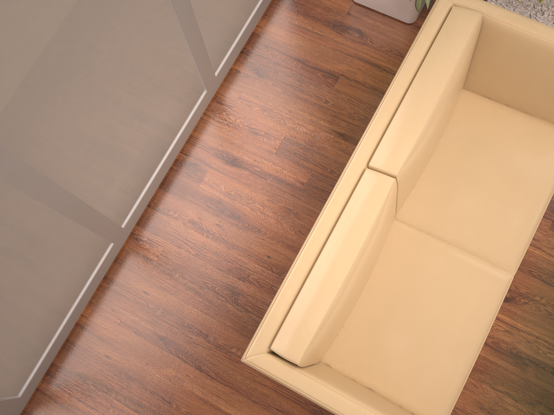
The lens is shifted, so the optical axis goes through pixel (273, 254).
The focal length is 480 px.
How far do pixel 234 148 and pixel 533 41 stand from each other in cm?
156

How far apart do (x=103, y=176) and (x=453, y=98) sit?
158 cm

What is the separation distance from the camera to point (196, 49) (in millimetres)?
2413

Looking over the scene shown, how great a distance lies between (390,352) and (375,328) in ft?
0.40

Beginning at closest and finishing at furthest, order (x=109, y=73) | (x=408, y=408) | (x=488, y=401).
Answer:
1. (x=109, y=73)
2. (x=408, y=408)
3. (x=488, y=401)

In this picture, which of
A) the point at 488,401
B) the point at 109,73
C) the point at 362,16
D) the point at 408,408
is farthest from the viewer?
the point at 362,16

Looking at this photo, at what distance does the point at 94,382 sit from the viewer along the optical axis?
8.46ft

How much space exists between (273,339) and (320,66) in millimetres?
1828

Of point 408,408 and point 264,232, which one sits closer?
point 408,408

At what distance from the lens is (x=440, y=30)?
1.95 metres

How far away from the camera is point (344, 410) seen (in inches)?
66.8

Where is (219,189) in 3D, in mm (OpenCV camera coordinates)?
(-309, -372, 2751)

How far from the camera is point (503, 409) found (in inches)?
94.5

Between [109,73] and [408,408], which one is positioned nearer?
[109,73]

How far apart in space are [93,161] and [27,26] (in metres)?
0.70

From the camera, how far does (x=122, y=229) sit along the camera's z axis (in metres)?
2.61

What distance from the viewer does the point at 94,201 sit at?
224cm

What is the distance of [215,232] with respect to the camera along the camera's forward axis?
270 cm

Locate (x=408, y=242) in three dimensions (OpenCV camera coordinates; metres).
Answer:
(0.62, -0.05, 2.20)

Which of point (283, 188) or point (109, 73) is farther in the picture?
point (283, 188)

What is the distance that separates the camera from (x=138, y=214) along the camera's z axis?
269 centimetres

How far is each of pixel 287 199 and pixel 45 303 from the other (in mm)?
1360

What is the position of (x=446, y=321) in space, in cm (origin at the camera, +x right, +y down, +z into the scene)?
(76, 30, 209)
